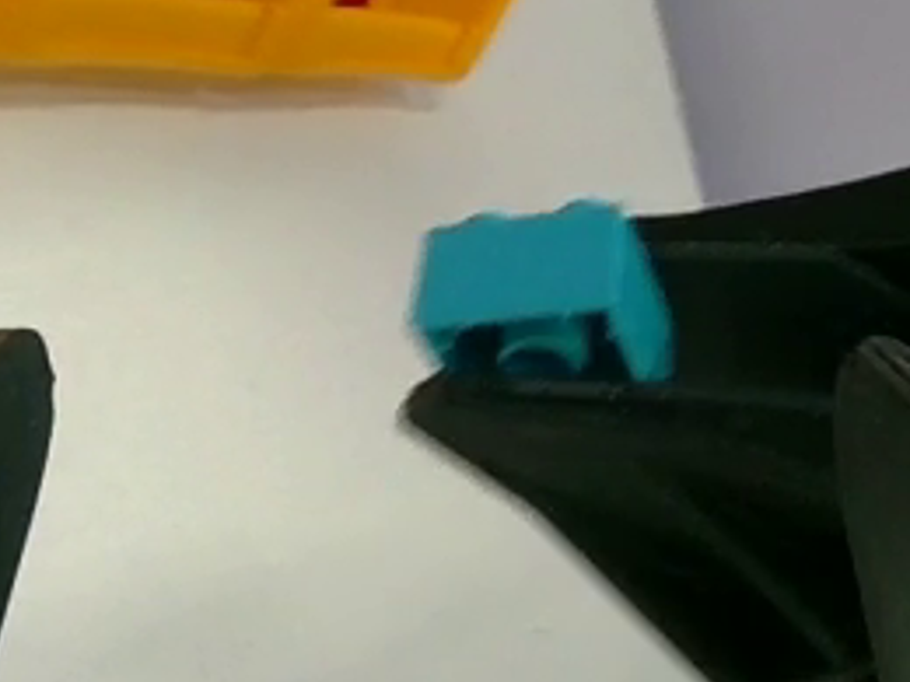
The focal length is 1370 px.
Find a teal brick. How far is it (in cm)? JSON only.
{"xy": [540, 302], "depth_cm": 19.8}
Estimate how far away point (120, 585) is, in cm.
42.6
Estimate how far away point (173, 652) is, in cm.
43.6
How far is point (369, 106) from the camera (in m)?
0.579
